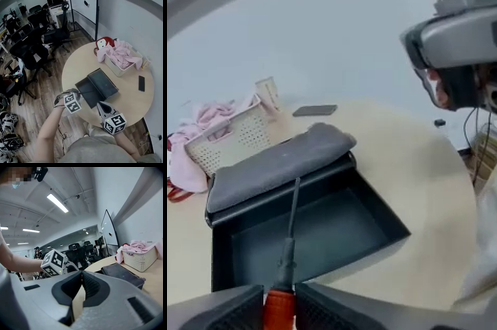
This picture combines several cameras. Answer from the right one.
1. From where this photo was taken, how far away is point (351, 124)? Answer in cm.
49.2 cm
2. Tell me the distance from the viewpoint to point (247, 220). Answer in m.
0.212 m
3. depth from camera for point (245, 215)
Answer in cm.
19.4 cm
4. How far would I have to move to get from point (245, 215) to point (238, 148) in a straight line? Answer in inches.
9.9 in
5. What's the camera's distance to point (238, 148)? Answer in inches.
14.8 in
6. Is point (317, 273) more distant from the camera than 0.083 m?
Yes
